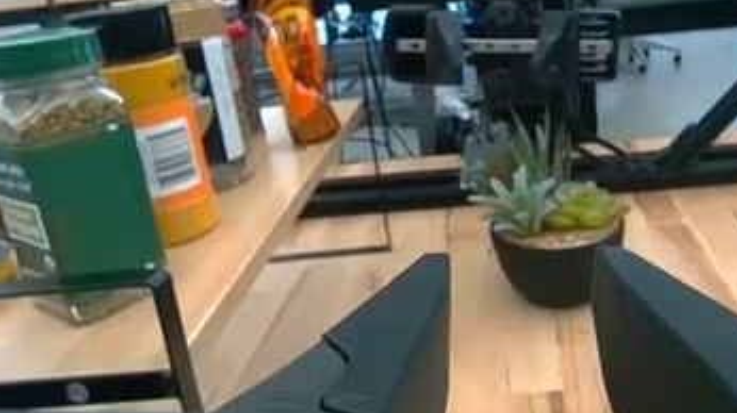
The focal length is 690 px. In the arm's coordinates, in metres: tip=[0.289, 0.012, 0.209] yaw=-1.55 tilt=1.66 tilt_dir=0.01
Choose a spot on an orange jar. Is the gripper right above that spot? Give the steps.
Orange jar: at (160, 139)
Going straight down, the gripper lands: below the image
Gap right in the image ≈ -0.152 m
Gap up in the image ≈ 0.203 m
Image right, in the arm's axes = (cos(yaw), sin(yaw)) = (cos(-1.55), sin(-1.55)) = (0.021, -1.000)
Image up, in the arm's axes = (-sin(yaw), cos(yaw)) = (1.000, 0.021)
Move = gap right × image right + gap up × image up = -0.152 × (0.021, -1.000) + 0.203 × (1.000, 0.021) = (0.200, 0.156) m
Target = tip + move = (0.289, 0.012) + (0.200, 0.156) = (0.489, 0.168) m
Length of the move = √(0.200² + 0.156²) = 0.254 m
Lined up (within 0.02 m)? 0.254 ≥ 0.02, so no
